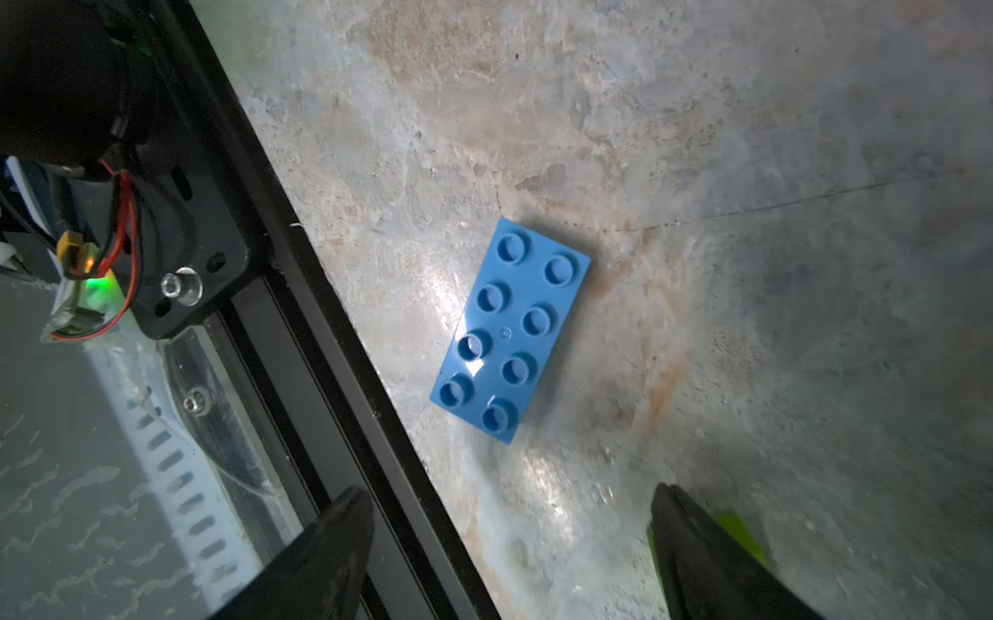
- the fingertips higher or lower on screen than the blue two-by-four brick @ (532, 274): Lower.
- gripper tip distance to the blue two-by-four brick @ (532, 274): 6.3 centimetres.
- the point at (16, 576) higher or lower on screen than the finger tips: Lower.
